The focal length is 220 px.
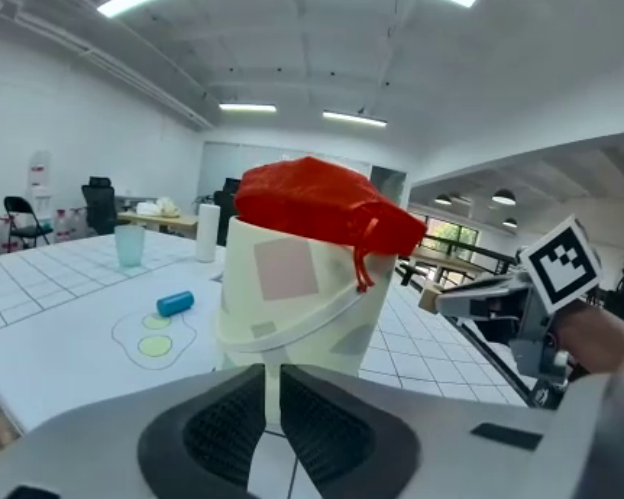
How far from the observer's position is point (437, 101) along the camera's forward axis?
12.915ft

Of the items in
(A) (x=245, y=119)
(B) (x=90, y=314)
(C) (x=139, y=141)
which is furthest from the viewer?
(A) (x=245, y=119)

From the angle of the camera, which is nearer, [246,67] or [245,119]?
[246,67]

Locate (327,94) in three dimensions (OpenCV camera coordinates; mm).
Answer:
(465, -3567, 4521)

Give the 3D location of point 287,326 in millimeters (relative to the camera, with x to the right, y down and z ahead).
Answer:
(-18, 58, 158)

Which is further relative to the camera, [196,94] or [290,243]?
[196,94]

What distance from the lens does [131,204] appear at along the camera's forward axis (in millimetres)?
3044

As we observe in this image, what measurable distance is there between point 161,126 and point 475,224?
8.588 metres

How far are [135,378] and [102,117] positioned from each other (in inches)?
173.66

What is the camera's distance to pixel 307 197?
0.446 ft

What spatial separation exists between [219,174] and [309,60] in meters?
3.469

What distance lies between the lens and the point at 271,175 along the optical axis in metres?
0.154

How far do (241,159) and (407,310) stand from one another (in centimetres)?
566.7

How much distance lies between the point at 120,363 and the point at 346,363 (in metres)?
0.256

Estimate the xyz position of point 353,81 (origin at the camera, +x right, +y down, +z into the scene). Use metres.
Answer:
(0.964, -3.438, 3.931)

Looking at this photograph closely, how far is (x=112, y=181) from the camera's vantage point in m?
2.770

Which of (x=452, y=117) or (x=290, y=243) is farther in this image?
(x=452, y=117)

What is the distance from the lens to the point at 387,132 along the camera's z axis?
5.013m

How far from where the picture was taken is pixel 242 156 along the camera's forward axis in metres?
5.227

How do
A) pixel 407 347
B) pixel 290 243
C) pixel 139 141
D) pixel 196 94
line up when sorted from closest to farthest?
1. pixel 290 243
2. pixel 407 347
3. pixel 139 141
4. pixel 196 94

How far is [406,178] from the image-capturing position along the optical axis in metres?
5.274

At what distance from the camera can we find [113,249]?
1.705ft

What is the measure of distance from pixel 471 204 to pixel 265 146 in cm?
611.7
